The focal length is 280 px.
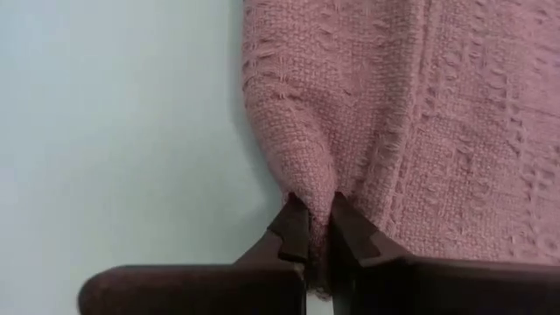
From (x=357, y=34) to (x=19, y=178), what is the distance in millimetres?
158

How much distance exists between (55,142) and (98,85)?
2.9cm

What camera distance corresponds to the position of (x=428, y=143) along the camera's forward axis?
0.139 m

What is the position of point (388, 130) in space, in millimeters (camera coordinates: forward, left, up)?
(135, -51, 13)

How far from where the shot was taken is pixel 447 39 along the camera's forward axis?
0.143 meters

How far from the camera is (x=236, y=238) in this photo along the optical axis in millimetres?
122

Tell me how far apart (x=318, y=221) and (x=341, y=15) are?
98 mm

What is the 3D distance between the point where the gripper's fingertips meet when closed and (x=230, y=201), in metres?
0.034

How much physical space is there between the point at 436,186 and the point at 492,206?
35 mm

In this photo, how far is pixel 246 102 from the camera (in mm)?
124

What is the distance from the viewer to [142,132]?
0.388 feet

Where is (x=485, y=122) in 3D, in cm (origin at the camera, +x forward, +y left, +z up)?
(14.5, -10.6, 1.8)

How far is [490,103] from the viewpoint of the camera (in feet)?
0.479

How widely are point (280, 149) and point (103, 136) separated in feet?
0.240

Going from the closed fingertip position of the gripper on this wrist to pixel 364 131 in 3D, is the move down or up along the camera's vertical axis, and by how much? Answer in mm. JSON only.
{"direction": "up", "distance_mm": 31}

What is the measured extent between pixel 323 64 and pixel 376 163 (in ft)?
0.172

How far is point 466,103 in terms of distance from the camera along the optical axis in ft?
0.475

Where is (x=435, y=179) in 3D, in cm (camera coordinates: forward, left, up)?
(13.9, -7.7, -1.1)

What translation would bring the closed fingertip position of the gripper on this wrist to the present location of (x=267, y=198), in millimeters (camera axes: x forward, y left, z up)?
(17, 16, 1)

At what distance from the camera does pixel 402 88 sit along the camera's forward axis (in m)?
0.135

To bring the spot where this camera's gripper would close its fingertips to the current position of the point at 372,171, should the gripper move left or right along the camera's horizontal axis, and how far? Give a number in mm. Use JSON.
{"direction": "right", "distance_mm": 33}

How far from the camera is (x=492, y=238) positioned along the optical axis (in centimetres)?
14.4
